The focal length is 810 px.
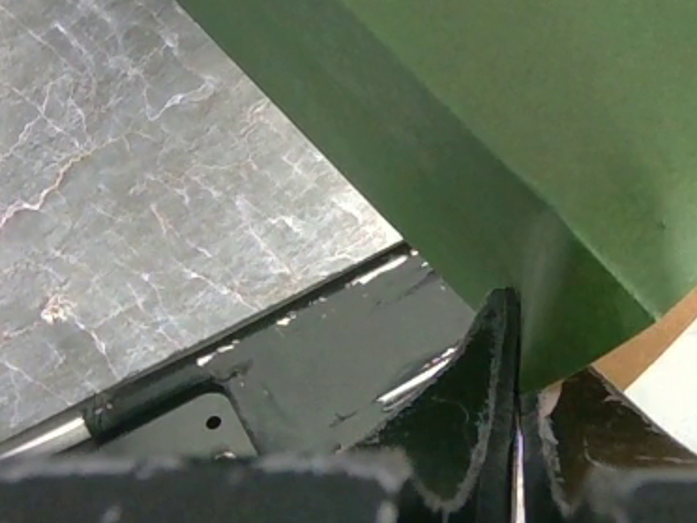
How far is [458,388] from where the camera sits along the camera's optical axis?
9.6 cm

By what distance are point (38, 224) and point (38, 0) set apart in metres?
0.080

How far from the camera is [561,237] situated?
4.01 inches

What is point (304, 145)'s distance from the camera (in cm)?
34.6

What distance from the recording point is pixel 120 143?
1.064 feet

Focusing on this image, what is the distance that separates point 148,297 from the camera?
0.349 metres

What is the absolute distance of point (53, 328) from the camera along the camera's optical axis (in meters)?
0.341

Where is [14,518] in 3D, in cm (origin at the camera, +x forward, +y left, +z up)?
(3.7, 1.3, -1.0)

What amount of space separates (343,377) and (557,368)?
0.957ft

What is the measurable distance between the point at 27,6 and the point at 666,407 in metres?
0.391

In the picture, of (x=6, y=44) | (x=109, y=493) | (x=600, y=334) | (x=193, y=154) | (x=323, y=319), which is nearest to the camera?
(x=109, y=493)

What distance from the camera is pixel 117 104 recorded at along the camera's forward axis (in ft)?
1.047

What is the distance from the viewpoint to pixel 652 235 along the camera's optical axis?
9.7cm

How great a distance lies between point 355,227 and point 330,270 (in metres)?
0.022

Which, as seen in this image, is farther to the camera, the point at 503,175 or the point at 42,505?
the point at 503,175

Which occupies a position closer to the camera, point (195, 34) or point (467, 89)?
point (467, 89)

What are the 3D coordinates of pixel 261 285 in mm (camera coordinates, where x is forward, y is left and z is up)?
(363, 35, -10)

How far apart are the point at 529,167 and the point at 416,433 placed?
0.121 feet

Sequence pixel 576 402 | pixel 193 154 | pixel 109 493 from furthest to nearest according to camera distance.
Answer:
pixel 193 154 > pixel 576 402 > pixel 109 493

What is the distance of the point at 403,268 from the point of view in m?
0.382

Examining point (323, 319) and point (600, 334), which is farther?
point (323, 319)

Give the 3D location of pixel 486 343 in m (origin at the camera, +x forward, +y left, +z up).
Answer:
(0.109, -0.019, -0.011)

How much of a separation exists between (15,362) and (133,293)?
4.7 centimetres
